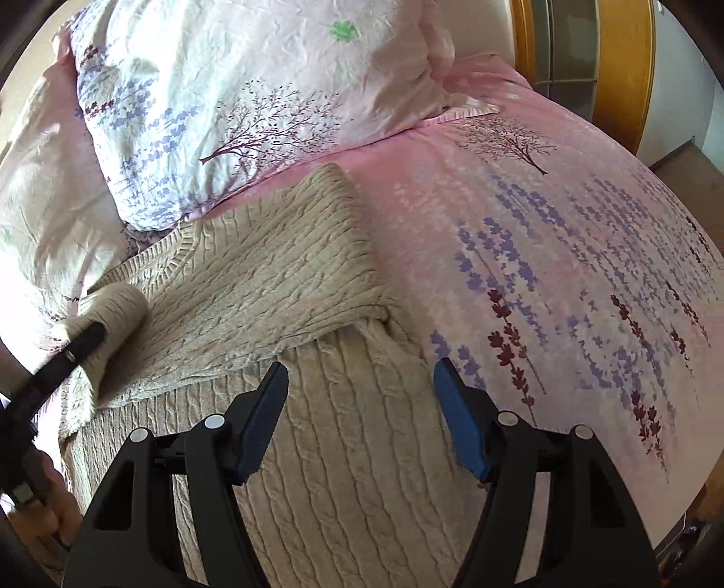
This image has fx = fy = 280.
1. Which of the two, pixel (x=321, y=99) or pixel (x=499, y=356), is further from the camera?
pixel (x=321, y=99)
2. If you measured from the camera, how much farther would pixel (x=501, y=185) be than pixel (x=342, y=318) (cm)? Digits only.
4.8
3. Looking at this photo, what's the depth of pixel (x=447, y=92) (cm)? Digits only.
29.1
